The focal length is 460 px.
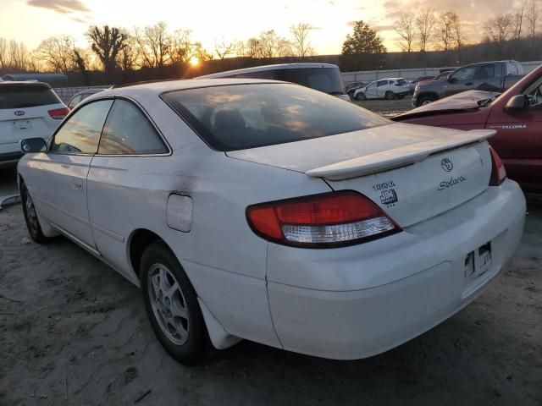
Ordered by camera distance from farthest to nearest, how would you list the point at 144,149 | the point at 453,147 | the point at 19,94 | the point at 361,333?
the point at 19,94 > the point at 144,149 > the point at 453,147 > the point at 361,333

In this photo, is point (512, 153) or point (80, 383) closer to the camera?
point (80, 383)

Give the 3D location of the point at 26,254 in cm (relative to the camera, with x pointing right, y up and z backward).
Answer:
(-242, -51, -453)

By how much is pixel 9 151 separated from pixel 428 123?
20.9ft

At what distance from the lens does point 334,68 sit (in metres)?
9.05

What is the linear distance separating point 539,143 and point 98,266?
167 inches

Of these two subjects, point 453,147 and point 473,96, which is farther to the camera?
point 473,96

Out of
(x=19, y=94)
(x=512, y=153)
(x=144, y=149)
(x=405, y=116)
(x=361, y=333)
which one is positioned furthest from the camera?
(x=19, y=94)

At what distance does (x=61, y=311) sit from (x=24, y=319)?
0.81 ft

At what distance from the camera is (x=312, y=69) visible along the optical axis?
8625 mm

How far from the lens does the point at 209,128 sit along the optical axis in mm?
2381

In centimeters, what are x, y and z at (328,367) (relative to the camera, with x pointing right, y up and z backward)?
(31, -88, -244)

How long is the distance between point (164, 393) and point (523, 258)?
2.92m

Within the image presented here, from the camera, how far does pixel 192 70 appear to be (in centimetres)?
4931

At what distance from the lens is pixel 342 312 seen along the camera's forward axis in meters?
1.69

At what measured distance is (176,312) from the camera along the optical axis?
244 cm

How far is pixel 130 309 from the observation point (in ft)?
10.6

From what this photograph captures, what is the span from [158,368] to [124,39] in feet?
233

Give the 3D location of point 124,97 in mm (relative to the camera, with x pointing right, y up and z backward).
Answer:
(-941, 675, -2928)

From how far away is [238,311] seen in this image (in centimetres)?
196

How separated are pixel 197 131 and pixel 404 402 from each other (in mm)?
1649

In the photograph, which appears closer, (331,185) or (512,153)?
(331,185)

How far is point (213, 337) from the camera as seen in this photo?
2.17 m
